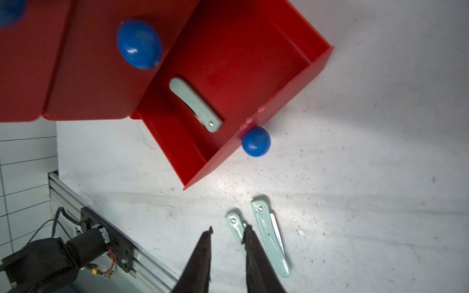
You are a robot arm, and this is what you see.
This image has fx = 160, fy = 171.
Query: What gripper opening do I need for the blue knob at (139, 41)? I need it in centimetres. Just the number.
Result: 2.9
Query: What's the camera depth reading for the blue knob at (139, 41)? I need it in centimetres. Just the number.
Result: 11.3
